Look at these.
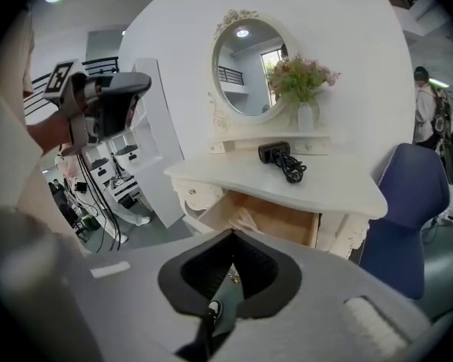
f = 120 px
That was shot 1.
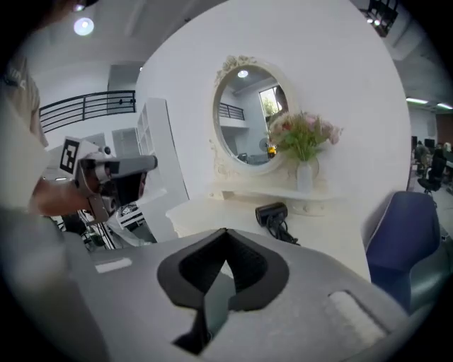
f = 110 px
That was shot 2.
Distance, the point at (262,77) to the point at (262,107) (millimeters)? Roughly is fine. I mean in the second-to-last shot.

163 millimetres

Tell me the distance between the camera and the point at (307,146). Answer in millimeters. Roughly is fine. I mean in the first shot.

416 millimetres

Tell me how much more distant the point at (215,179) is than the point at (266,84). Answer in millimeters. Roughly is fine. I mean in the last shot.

449 millimetres

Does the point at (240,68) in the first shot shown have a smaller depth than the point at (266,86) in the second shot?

no

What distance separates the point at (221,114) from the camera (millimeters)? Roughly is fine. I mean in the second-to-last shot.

694 millimetres

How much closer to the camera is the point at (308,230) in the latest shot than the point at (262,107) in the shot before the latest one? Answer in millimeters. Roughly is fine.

230 millimetres

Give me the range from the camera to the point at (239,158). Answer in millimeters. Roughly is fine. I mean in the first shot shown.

597 millimetres

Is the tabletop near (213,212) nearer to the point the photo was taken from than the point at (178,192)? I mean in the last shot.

yes

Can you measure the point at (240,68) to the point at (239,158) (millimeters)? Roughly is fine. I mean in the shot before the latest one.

523 millimetres

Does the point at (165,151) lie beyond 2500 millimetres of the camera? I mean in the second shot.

no

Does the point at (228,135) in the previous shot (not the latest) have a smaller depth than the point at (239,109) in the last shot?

no

